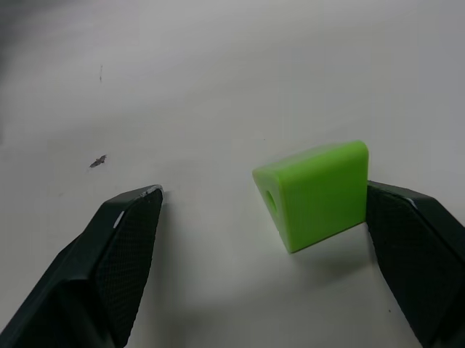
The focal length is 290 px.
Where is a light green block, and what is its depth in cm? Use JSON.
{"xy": [314, 190], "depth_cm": 8.0}
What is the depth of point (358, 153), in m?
0.079
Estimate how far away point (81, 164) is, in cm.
11.8
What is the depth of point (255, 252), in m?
0.094
